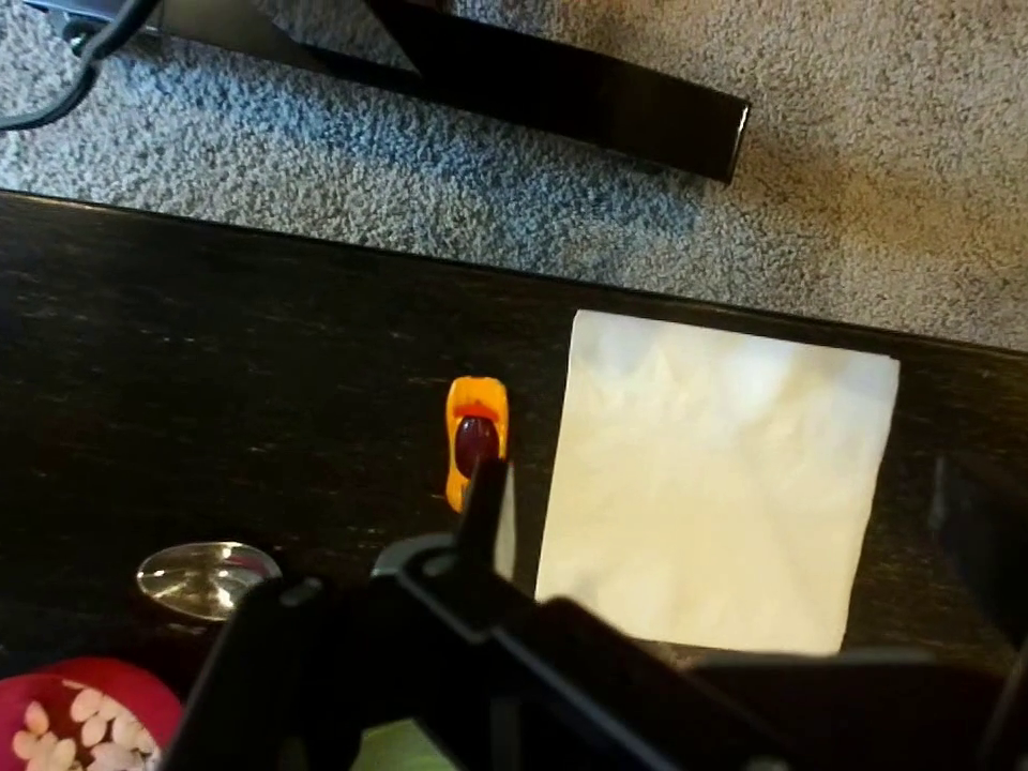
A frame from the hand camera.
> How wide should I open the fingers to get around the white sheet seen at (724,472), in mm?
I'd say 165 mm.
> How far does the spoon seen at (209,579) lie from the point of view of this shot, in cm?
39.4 cm from the camera.
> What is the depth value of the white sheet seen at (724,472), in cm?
40.4 cm or so.
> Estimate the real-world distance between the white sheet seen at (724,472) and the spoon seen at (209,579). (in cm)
Roughly 26.5 cm.
